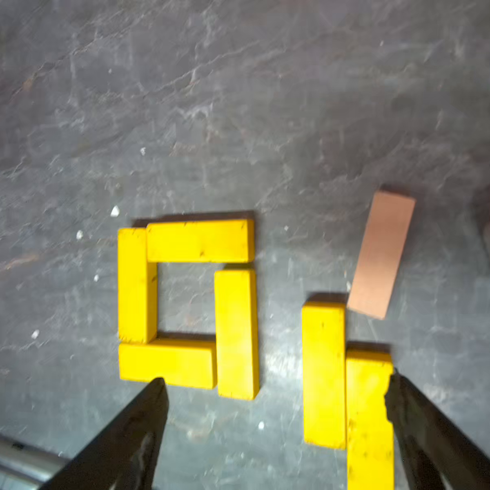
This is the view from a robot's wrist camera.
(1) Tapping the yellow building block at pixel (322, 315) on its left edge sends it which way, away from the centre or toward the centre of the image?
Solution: Away from the centre
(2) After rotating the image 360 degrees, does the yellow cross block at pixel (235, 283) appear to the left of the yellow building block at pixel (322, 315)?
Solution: Yes
